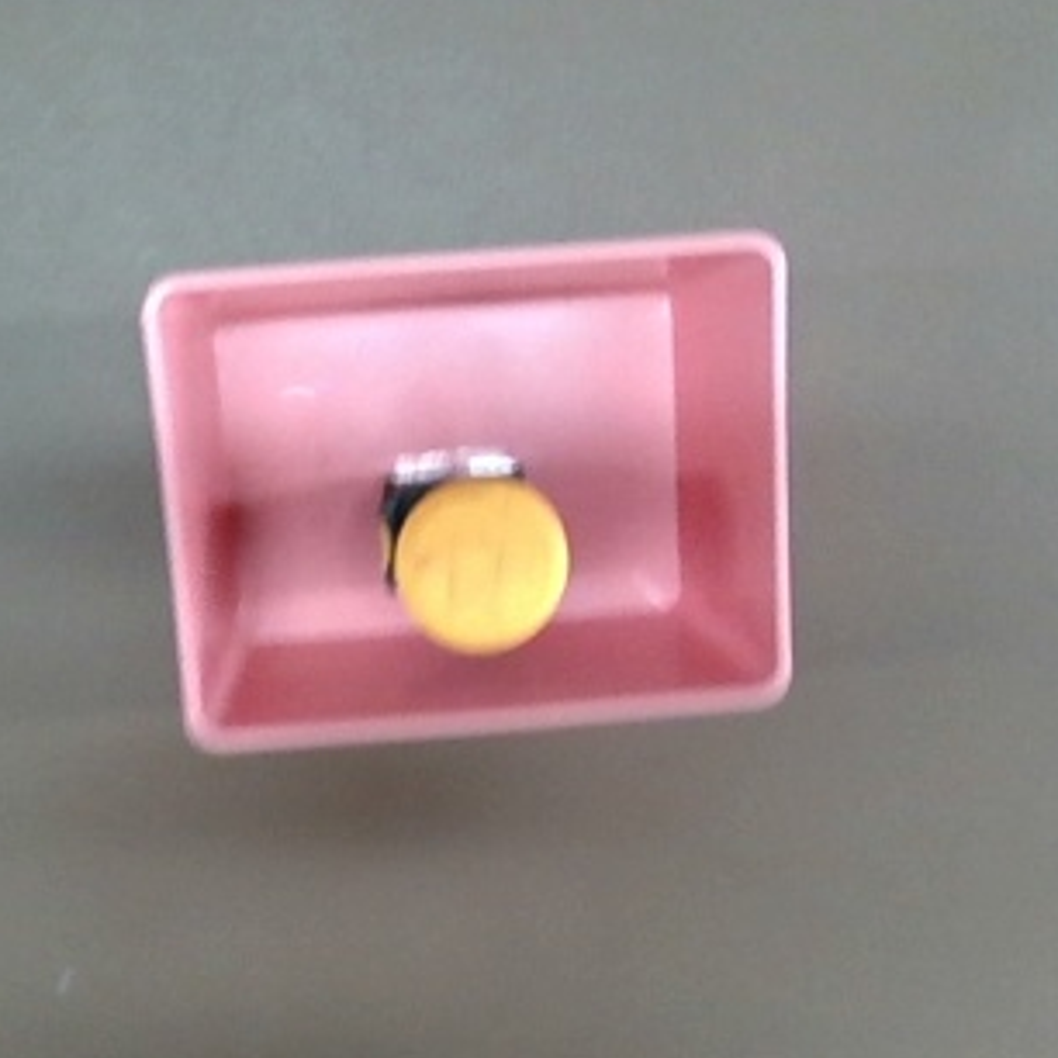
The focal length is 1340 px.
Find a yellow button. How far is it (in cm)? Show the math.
Location: (475, 568)
Endpoints: (480, 478), (480, 655)
Apparent size = 655 - 478 = 177 px
True size: about 4.0 cm
Distance from the camera = focal length * true size / apparent size = 1340 * 4.0 / 177 = 30.3 cm
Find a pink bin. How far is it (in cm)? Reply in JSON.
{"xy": [461, 267], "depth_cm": 30.4}
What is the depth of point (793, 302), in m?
0.37
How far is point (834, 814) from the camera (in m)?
0.40
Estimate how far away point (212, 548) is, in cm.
34.1
